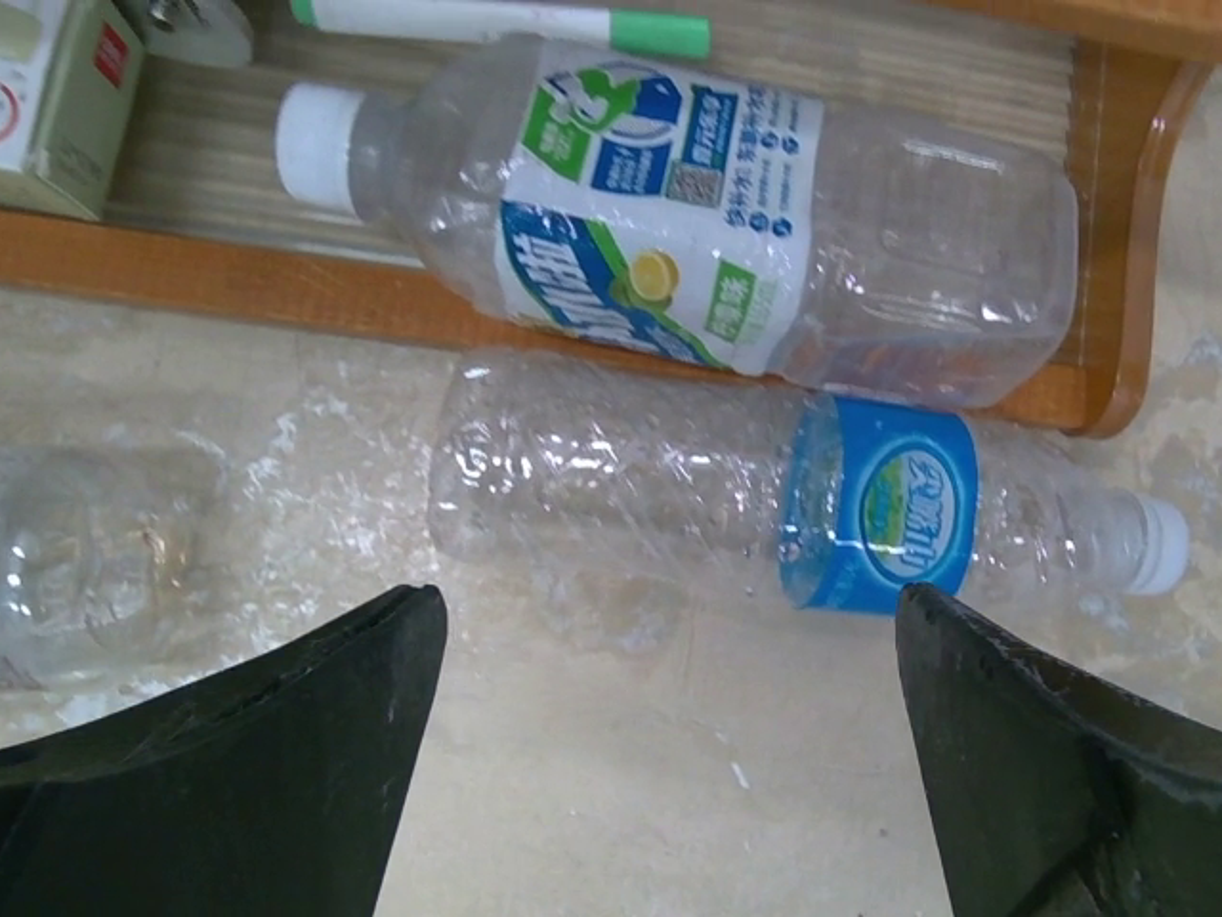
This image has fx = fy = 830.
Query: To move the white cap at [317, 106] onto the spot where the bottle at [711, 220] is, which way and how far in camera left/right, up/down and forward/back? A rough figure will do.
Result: Right 4 inches; down 1 inch; back 0 inches
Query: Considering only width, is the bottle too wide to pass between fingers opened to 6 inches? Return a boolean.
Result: False
